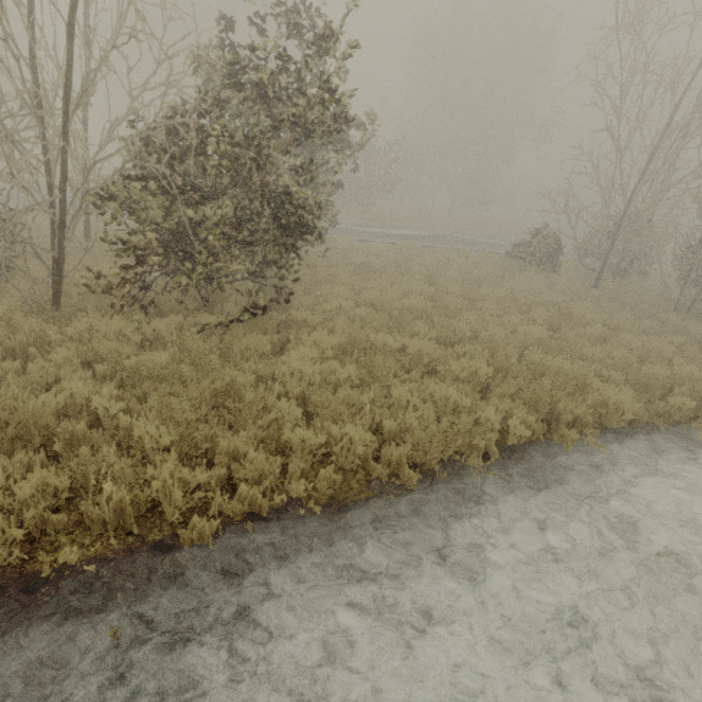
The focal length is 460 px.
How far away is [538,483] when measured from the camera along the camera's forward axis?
592 cm

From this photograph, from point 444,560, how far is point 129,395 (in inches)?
164

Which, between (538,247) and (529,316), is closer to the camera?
(529,316)

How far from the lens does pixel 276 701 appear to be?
323 centimetres

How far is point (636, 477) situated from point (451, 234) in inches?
935

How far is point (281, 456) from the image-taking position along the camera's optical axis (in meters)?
5.58

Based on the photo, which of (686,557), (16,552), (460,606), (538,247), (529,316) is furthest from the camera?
(538,247)

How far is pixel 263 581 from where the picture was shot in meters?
4.02

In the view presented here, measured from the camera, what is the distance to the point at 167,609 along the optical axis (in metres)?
3.66

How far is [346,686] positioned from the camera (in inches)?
133

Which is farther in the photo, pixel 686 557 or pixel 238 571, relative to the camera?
pixel 686 557

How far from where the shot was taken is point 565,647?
3958 mm

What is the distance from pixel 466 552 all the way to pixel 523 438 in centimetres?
235

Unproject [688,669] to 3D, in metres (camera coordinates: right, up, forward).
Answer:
(2.98, -2.81, 4.00)

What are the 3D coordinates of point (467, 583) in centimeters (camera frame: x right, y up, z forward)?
(112, -222, 438)

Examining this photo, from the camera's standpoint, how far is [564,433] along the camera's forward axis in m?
6.80

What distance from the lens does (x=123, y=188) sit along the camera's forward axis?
7.05 meters

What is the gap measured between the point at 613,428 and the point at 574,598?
4.01 metres

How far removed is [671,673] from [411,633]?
2.31 m

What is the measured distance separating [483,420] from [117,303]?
19.4ft

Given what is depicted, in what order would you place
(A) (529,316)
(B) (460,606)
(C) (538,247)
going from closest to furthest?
(B) (460,606)
(A) (529,316)
(C) (538,247)

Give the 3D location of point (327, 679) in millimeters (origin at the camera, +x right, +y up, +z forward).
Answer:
(-167, -2429, 3400)

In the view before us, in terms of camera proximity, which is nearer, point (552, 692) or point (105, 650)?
point (105, 650)
